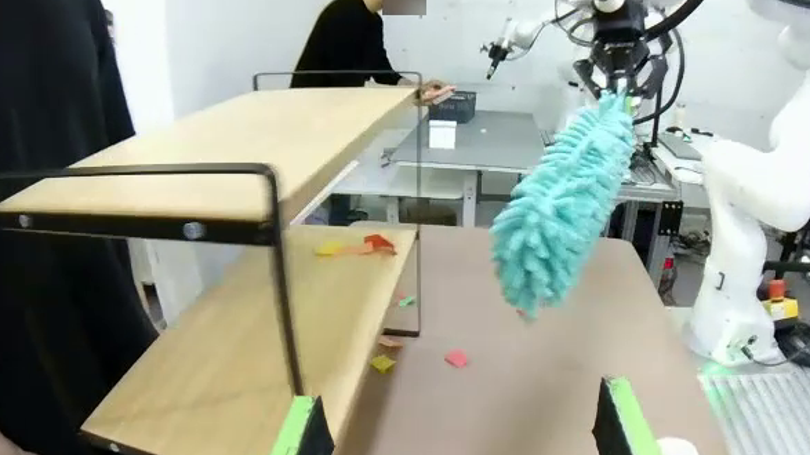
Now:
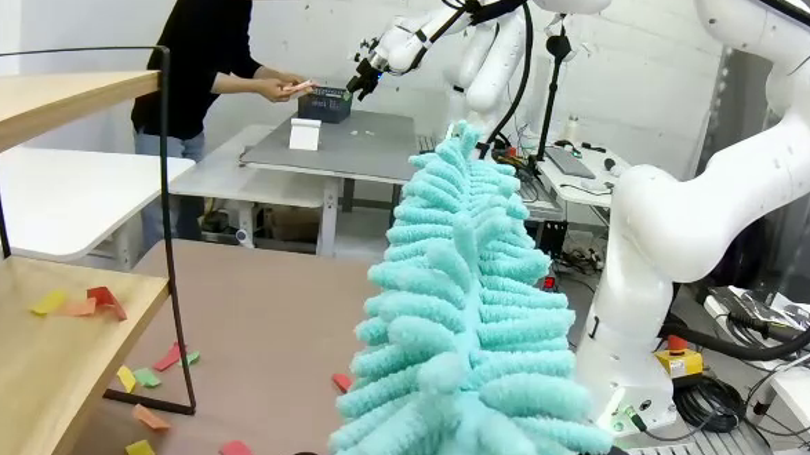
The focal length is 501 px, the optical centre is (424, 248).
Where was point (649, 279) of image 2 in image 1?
[749, 231]
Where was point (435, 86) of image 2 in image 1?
[550, 83]
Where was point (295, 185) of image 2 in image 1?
[434, 181]
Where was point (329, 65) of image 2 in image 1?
[448, 68]
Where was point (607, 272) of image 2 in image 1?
[716, 223]
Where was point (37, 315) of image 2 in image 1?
[324, 255]
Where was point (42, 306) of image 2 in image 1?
[326, 250]
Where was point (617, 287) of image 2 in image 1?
[725, 239]
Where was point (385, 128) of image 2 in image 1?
[511, 125]
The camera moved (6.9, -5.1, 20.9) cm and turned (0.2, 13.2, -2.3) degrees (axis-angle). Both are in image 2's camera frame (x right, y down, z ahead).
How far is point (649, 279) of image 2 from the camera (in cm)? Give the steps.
Same point in image 1: (749, 231)
Lens distortion: too large to triangulate
Estimated depth ~ 64.9 cm
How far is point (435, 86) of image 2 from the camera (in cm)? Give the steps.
Same point in image 1: (550, 83)
Lens distortion: too large to triangulate
Estimated depth ~ 299.0 cm
